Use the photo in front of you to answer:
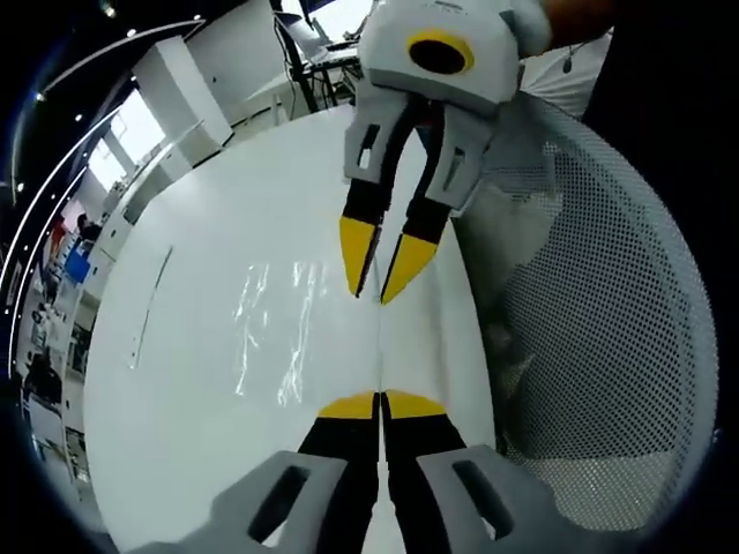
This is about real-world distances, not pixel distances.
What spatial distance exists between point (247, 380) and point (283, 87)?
2.195 m

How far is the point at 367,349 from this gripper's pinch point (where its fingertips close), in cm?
10.5

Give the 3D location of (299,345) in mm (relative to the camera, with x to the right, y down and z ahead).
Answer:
(-80, 72, 244)

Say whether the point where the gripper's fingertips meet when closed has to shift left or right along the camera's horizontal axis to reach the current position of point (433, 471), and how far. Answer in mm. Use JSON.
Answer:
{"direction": "right", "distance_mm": 18}

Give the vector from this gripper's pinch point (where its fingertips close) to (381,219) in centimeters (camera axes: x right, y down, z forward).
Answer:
(0.6, -8.5, 1.8)

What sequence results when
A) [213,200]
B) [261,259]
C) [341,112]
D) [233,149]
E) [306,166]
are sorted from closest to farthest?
[261,259] → [306,166] → [213,200] → [341,112] → [233,149]

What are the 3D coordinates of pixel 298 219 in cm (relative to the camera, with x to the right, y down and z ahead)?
(-11.5, -8.7, 34.6)

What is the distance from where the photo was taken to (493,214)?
233 millimetres

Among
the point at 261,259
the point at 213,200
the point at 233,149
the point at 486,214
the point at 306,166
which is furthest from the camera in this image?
the point at 233,149

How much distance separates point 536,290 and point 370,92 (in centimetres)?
19.5

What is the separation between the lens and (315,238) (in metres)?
0.318

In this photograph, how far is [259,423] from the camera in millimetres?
205

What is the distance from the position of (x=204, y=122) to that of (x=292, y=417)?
4406mm

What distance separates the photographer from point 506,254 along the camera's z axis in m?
0.217

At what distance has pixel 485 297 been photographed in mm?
238

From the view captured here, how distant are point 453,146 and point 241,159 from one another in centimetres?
67.2

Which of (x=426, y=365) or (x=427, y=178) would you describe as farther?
(x=426, y=365)

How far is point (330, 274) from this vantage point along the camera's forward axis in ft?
0.923

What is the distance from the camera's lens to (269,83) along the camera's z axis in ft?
5.540

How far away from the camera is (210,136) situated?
8.981 feet

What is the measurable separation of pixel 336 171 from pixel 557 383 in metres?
0.424

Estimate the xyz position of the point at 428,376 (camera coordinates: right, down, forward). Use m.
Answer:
(0.047, 0.088, 0.202)

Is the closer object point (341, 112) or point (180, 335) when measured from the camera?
point (180, 335)

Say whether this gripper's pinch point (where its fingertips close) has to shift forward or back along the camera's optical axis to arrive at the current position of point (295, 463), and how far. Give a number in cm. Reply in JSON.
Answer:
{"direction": "back", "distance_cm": 7.3}

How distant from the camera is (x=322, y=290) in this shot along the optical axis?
0.893ft

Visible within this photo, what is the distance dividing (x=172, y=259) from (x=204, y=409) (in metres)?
0.367
